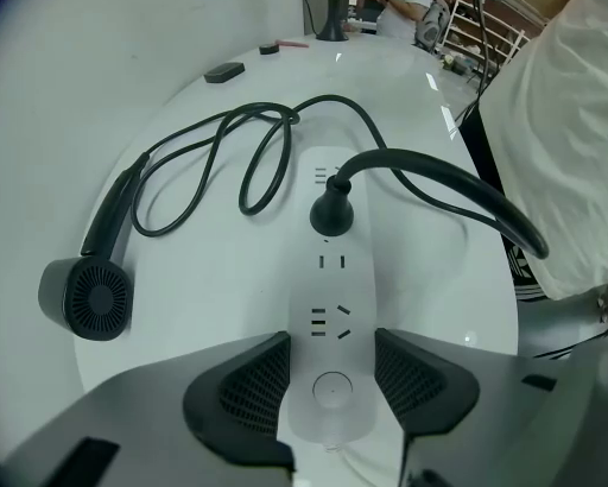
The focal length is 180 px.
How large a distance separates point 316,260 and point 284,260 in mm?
35

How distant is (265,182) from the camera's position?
6.58 inches

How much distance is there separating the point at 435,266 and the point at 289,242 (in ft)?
0.41

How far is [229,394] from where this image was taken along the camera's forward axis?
0.186 feet

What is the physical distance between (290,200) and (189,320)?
5.24 inches

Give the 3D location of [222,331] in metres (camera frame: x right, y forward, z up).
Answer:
(-0.064, 0.128, -0.068)

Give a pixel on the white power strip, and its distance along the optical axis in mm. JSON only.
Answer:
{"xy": [331, 292], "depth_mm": 109}

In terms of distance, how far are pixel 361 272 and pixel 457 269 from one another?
0.10 m

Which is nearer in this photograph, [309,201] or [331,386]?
[331,386]

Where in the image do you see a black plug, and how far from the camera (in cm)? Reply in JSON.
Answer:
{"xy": [331, 212], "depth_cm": 11.3}

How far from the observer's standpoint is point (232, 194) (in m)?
0.17

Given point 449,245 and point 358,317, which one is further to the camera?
point 449,245

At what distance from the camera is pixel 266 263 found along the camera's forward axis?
0.14m

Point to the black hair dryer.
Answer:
(88, 298)

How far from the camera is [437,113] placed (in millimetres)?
189

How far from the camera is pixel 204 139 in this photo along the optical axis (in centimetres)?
20.2

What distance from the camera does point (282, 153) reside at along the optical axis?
0.531 feet

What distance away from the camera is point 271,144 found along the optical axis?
0.600 ft

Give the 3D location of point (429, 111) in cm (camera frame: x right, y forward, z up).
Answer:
(18.1, 19.1, 20.2)

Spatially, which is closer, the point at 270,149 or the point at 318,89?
the point at 270,149
